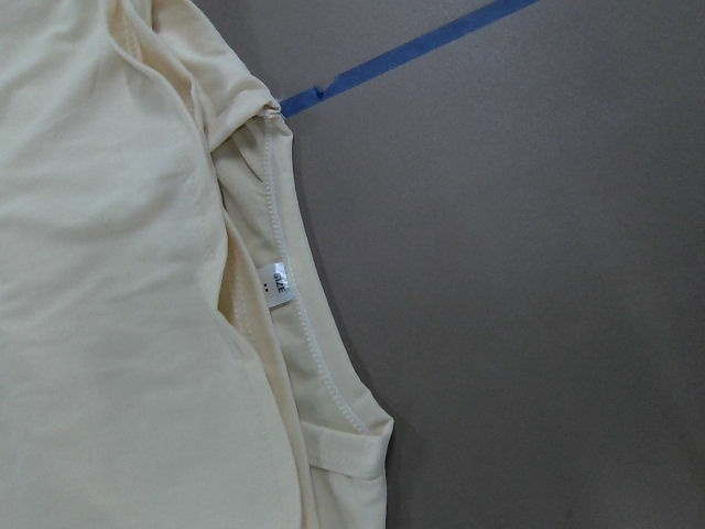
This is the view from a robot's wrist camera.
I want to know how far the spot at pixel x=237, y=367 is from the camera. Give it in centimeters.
24.7 cm
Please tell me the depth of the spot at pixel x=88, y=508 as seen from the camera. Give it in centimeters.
25.1 cm
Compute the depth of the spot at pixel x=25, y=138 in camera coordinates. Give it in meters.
0.299 m
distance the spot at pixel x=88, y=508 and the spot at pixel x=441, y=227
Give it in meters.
0.222 m
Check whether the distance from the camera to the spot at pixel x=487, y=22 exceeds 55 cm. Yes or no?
no
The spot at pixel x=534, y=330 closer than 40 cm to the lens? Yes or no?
yes
